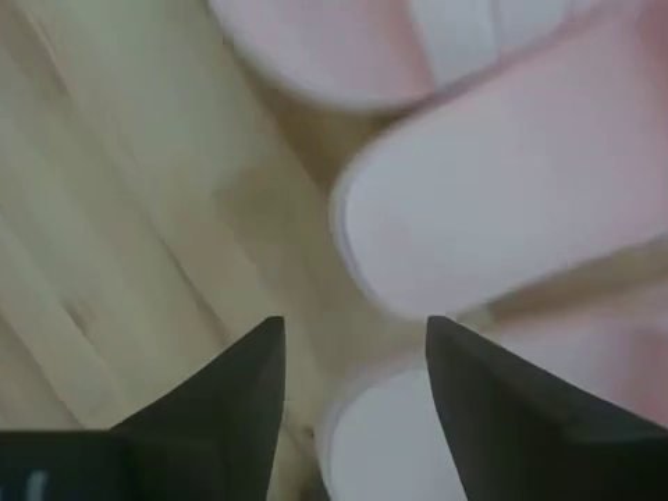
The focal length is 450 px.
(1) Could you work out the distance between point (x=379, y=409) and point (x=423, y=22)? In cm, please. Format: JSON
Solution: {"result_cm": 14.3}
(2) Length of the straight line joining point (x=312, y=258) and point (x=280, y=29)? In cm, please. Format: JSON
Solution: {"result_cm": 20.3}
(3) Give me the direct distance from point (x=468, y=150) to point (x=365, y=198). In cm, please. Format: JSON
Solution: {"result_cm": 4.2}
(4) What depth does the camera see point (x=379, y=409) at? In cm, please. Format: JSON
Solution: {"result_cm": 18.5}
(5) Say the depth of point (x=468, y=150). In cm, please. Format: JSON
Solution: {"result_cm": 16.8}
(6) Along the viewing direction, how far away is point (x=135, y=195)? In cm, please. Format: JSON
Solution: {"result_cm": 32.0}
